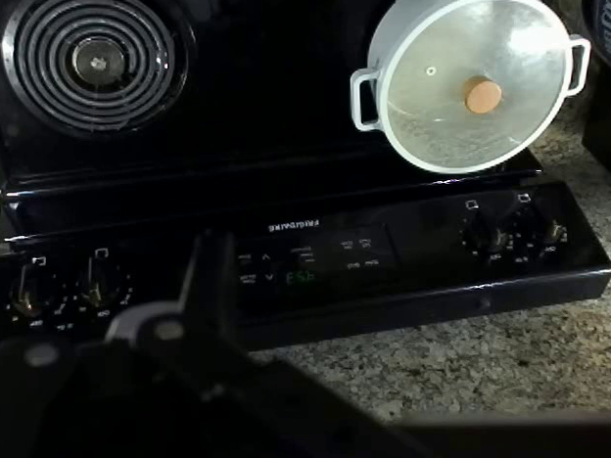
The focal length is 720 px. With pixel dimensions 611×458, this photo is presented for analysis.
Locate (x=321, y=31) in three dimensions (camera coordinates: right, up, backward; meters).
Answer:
(0.020, 0.245, -0.880)

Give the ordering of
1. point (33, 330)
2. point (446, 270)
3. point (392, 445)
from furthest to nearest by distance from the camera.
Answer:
point (446, 270) → point (33, 330) → point (392, 445)

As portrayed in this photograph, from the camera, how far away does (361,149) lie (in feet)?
3.265

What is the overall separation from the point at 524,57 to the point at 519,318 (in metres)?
0.334

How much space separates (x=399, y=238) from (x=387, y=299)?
9.7cm

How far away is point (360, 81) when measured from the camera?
0.826 metres

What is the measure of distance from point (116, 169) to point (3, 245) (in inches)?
6.63

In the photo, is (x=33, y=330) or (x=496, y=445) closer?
(x=496, y=445)

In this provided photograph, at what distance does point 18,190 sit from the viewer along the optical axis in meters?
0.928

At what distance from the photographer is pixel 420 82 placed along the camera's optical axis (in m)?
0.854

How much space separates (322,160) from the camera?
99.2cm

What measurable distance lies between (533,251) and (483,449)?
883 mm

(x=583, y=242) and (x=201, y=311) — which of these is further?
(x=583, y=242)

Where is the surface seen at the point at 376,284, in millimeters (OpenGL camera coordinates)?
(88, -68, -892)

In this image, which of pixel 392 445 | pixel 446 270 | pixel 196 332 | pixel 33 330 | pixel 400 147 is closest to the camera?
pixel 392 445

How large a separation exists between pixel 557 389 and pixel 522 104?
1.126 ft

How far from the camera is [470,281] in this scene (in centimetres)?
90.4

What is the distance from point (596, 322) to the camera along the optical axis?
944 millimetres

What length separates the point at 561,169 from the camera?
3.771ft

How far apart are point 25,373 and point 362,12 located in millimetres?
832

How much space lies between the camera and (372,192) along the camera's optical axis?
0.986 meters

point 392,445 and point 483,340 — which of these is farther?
point 483,340

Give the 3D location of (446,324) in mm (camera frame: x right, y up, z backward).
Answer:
(180, -122, -931)
